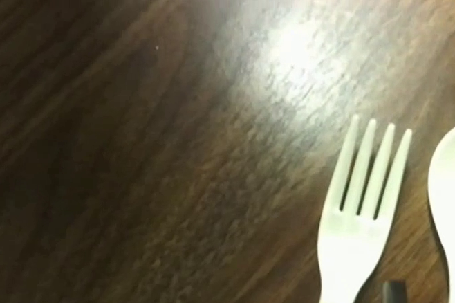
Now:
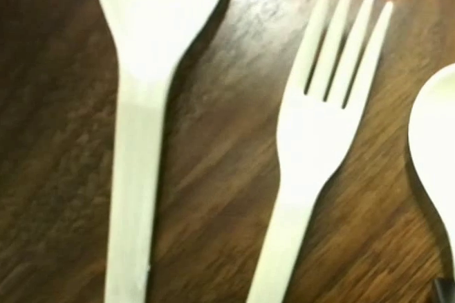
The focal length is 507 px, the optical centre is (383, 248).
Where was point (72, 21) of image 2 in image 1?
[148, 169]
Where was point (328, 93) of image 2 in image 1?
[360, 208]
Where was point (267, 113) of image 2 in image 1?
[309, 228]
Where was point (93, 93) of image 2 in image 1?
[165, 225]
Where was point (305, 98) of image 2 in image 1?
[341, 214]
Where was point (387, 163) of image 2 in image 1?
[418, 263]
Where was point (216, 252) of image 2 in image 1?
out of view
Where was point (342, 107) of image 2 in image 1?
[374, 219]
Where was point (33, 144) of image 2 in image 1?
[116, 271]
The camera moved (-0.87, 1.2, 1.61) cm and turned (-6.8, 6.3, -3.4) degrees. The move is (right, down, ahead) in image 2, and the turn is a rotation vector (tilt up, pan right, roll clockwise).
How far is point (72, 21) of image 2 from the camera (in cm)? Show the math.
Same point in image 1: (148, 169)
Lens distortion: small
Without the rotation = (148, 169) rotated by (6.8, -6.3, 3.4) degrees = (76, 82)
Shift in y = 82 - 21 = 61 px
Pixels from centre = 82 - 248 = -166 px
Depth = (focal length * move down - pixels from centre * move ahead) / shift = (507 * 1.2 - (-166) * 1.61) / 61 = (608.4 - (-267.26)) / 61 = 875.66 / 61 = 14.4 cm
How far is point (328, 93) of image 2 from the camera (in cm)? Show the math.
Same point in image 1: (360, 208)
Lens distortion: small
Without the rotation = (360, 208) rotated by (6.8, -6.3, 3.4) degrees = (307, 143)
Shift in y = 143 - 93 = 50 px
Pixels from centre = 143 - 248 = -105 px
Depth = (focal length * move down - pixels from centre * move ahead) / shift = (507 * 1.2 - (-105) * 1.61) / 50 = (608.4 - (-169.05)) / 50 = 777.45 / 50 = 15.5 cm
